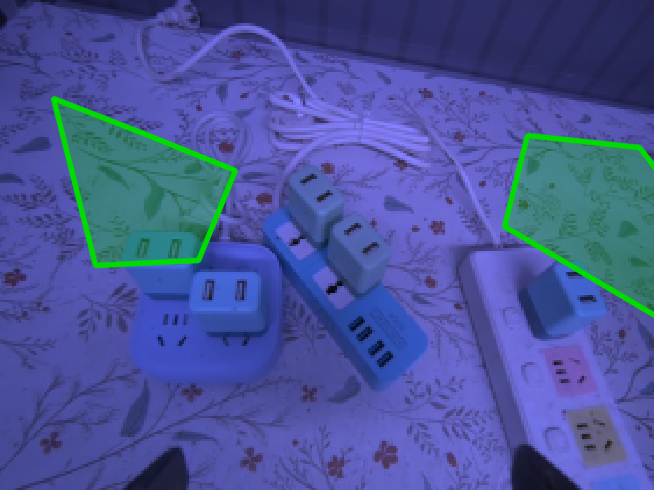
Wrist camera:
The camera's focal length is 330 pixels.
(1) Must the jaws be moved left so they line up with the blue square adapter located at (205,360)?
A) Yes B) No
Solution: A
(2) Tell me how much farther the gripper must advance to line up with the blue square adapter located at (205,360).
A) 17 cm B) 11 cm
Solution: B
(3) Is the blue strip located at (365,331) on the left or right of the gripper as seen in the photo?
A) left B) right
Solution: B
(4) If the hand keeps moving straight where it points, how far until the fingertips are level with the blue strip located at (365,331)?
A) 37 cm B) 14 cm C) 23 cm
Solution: B
